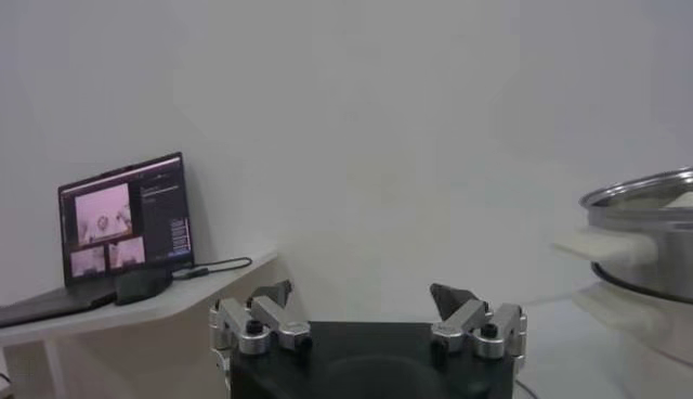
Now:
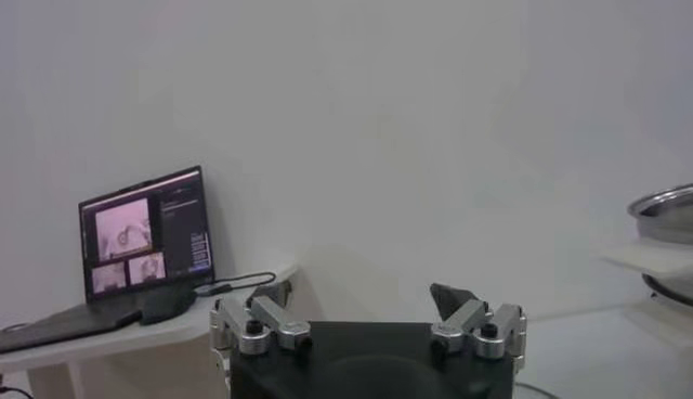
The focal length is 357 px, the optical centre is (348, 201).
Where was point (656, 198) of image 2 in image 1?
[608, 192]
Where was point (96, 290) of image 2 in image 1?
[75, 273]
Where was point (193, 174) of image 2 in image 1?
[174, 160]
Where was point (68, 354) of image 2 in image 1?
[44, 332]
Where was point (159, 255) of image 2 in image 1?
[139, 240]
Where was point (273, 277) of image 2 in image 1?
[249, 261]
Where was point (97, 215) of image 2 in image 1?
[77, 199]
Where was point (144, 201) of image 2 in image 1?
[124, 186]
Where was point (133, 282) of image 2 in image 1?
[112, 266]
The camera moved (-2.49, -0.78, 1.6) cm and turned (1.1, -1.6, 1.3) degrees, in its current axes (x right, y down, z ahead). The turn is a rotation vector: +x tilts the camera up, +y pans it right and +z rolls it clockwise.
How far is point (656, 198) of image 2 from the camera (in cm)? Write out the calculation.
In image 1: (608, 192)
Lens distortion: small
Corrected for the turn = (608, 192) rotated by (-1.1, 1.6, -1.3) degrees = (623, 193)
Parallax in x = 623 - 656 = -33 px
Pixels from centre = 623 - 348 = 275 px
Depth = (focal length * move right - pixels from centre * move ahead) / parallax = (357 * (-2.49) - 275 * 1.6) / (-33) = (-888.93 - 440) / (-33) = -1328.93 / (-33) = 40.3 cm
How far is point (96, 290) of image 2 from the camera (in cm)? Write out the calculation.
In image 1: (75, 273)
Lens distortion: small
Corrected for the turn = (75, 273) rotated by (-1.1, 1.6, -1.3) degrees = (91, 285)
Parallax in x = 91 - 96 = -5 px, too small to triangulate
Depth by eye ≈ 85.6 cm
